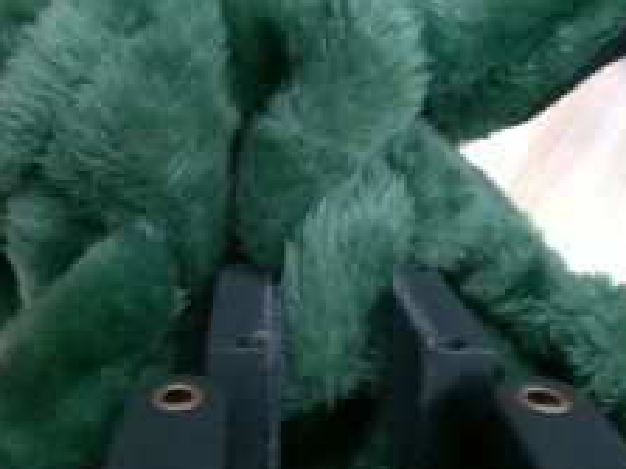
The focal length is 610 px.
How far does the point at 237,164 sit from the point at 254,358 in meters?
0.031

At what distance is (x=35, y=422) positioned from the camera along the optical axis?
0.082m

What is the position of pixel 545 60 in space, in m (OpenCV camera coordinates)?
(0.035, -0.026, 0.096)

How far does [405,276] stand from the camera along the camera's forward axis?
0.302 ft

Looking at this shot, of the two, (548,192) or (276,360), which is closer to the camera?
(276,360)

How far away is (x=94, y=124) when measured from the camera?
3.19 inches

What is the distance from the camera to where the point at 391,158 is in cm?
9.3

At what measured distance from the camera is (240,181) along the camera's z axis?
91 mm

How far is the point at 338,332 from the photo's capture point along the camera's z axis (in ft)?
0.287

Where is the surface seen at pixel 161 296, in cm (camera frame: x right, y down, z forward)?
(-2.2, 0.9, 8.6)

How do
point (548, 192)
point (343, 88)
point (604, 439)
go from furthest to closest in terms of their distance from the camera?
point (548, 192)
point (343, 88)
point (604, 439)

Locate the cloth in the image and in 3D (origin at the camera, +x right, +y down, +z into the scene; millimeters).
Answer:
(237, 108), at (-11, -19, 91)

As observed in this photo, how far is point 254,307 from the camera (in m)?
0.083

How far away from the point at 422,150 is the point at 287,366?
0.125 ft

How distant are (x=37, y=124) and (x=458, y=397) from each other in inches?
2.65

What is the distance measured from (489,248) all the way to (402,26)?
3.5 centimetres

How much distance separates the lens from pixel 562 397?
2.77 inches
